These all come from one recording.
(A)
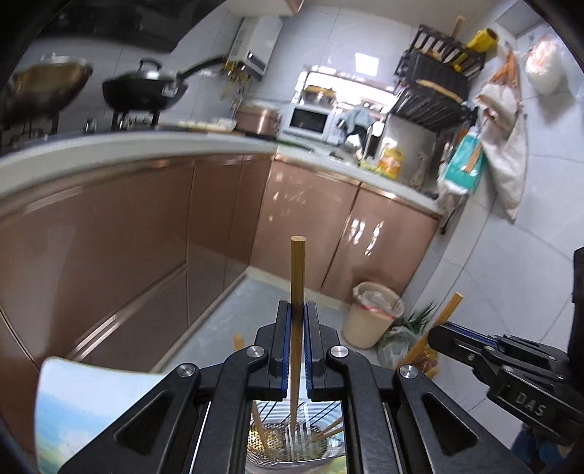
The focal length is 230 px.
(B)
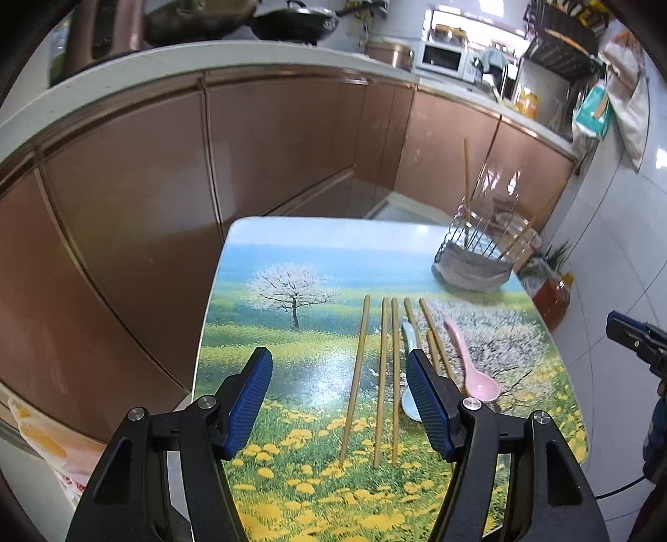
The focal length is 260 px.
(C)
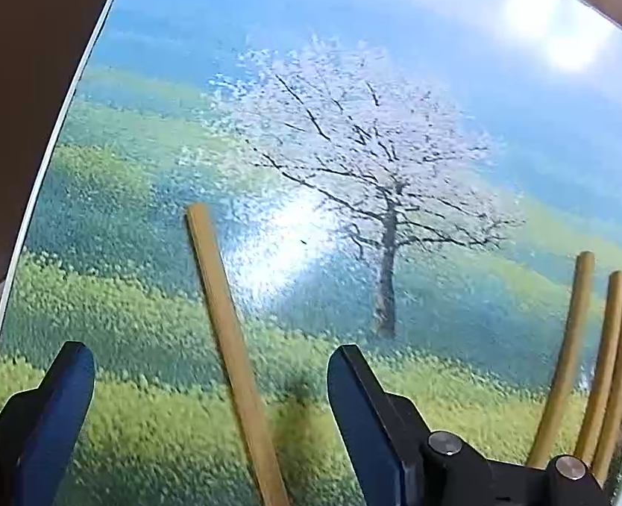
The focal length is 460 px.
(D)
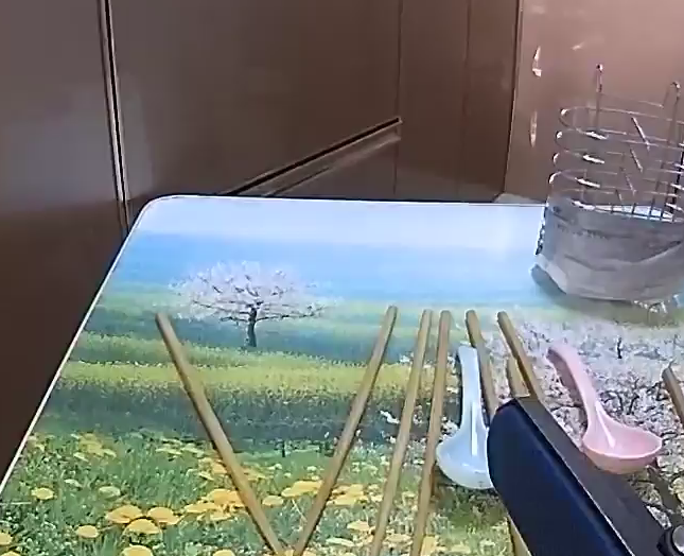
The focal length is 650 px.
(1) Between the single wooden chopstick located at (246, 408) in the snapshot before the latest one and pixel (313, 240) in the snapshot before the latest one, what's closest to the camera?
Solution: the single wooden chopstick located at (246, 408) in the snapshot before the latest one
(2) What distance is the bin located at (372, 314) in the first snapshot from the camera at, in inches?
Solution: approximately 36.7 inches
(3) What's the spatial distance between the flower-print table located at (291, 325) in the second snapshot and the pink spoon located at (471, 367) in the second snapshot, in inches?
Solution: approximately 9.8 inches
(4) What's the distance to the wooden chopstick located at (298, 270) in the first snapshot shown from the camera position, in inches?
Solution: approximately 4.4 inches
